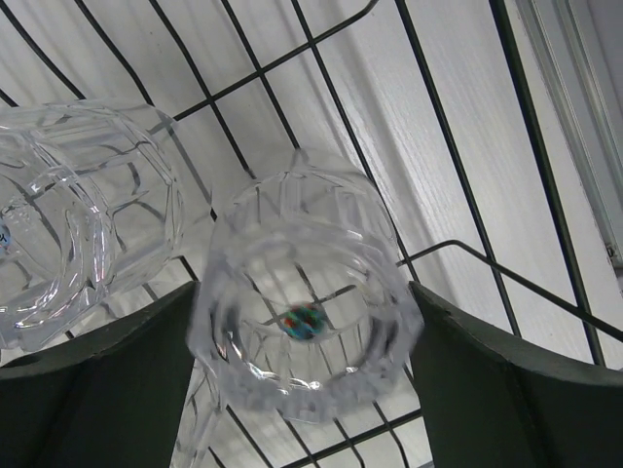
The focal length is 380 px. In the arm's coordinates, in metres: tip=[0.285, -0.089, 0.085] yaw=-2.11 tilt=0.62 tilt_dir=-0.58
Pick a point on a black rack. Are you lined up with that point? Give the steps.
Black rack: at (580, 309)
Spot straight below the gripper: (301, 289)
Offset right in the image ~ 0.087 m
Offset up in the image ~ 0.006 m, ignoring height (the point only appears below the landing spot because of the viewpoint)
Image right, in the arm's axes = (cos(yaw), sin(yaw)) = (cos(-2.11), sin(-2.11)) = (-0.513, -0.858)
Image up, in the arm's axes = (-sin(yaw), cos(yaw)) = (0.858, -0.513)
Move = offset right * image right + offset up * image up = 0.087 * (-0.513, -0.858) + 0.006 * (0.858, -0.513) = (-0.039, -0.078) m
Target = tip + move = (0.285, -0.089) + (-0.039, -0.078) = (0.246, -0.167) m
Distance to move = sqrt((-0.039)**2 + (-0.078)**2) = 0.087 m
Lined up (within 0.02 m)? 0.087 >= 0.02, so no
